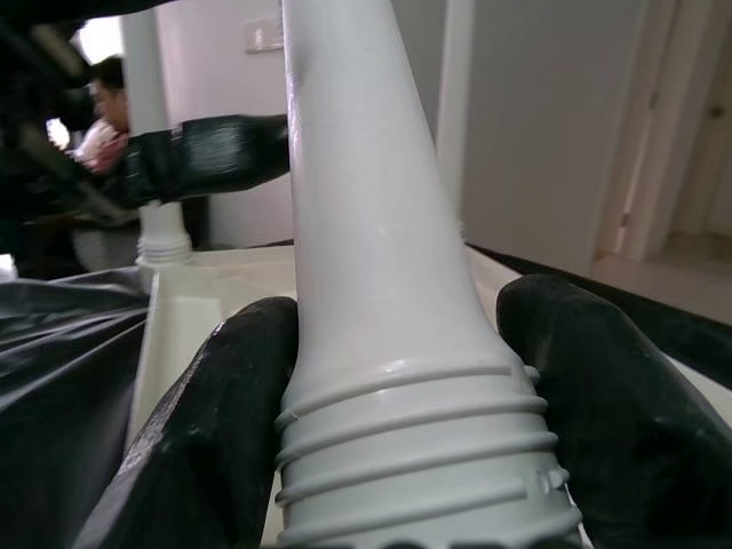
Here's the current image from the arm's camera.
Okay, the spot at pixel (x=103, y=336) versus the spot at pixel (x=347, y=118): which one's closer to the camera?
the spot at pixel (x=347, y=118)
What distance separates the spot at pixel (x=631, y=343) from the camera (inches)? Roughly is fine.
3 inches
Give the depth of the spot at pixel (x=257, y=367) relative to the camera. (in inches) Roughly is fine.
3 inches
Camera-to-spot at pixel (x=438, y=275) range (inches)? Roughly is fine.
3 inches
